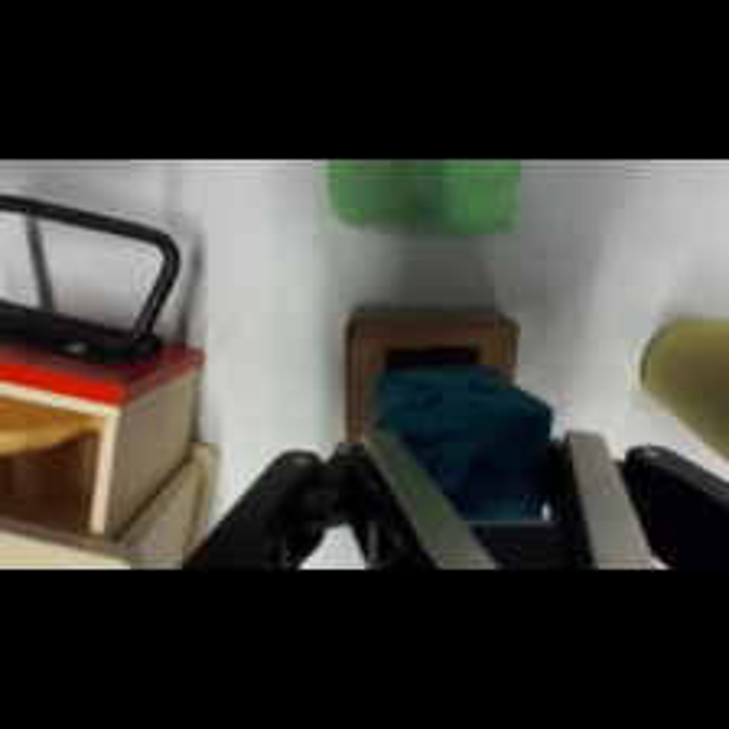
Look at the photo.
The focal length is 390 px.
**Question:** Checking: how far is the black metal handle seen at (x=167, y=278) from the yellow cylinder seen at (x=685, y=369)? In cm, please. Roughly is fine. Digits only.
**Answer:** 27

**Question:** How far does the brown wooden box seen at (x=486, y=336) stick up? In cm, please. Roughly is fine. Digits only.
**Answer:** 4

